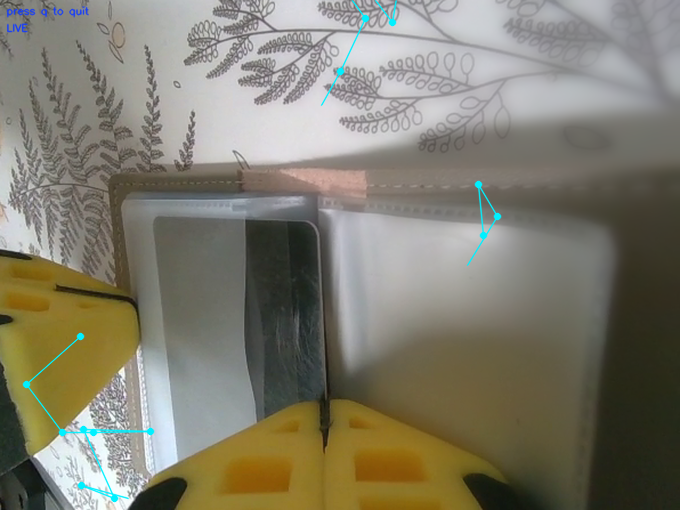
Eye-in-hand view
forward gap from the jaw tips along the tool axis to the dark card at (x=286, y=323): 1.5 cm
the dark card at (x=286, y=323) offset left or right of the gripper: Left 0.8 cm
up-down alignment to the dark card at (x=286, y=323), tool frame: Up 1.5 cm
